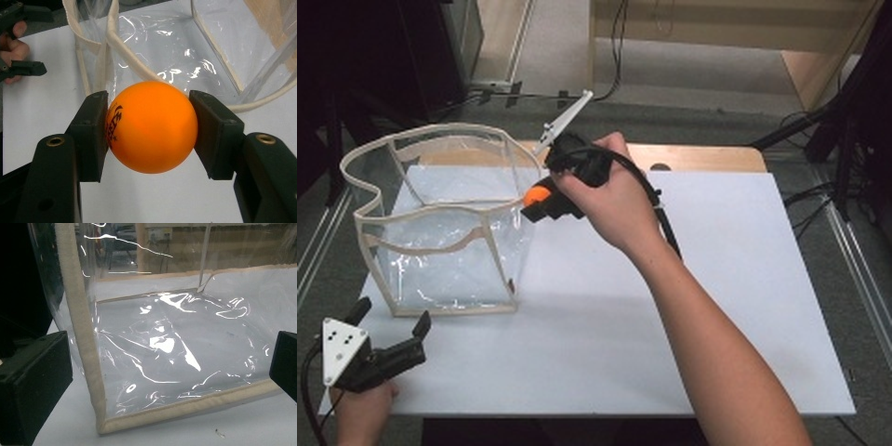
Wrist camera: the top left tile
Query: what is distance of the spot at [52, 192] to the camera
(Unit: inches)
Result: 2.0 in.
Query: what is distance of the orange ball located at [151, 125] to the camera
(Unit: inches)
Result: 3.3 in.
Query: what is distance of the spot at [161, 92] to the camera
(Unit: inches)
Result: 3.6 in.
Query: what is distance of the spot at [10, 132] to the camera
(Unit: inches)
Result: 12.7 in.
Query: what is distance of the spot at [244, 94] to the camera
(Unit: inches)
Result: 13.2 in.
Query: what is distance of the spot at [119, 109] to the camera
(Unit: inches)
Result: 3.5 in.
